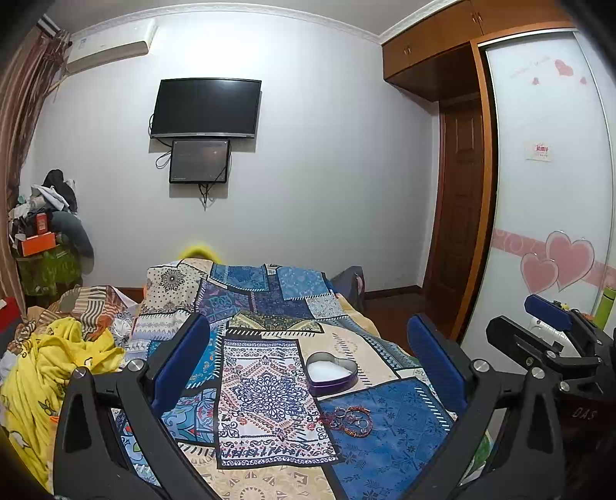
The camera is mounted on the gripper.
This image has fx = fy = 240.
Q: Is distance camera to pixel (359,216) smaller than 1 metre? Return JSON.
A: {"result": false}
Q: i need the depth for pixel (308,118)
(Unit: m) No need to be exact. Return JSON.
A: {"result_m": 1.6}
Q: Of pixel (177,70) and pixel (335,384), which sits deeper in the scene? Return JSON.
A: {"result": "pixel (177,70)"}
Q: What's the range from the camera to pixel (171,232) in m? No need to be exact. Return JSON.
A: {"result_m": 1.4}
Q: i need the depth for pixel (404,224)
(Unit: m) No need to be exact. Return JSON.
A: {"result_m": 2.1}
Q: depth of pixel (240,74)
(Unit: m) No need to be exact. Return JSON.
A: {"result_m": 1.3}
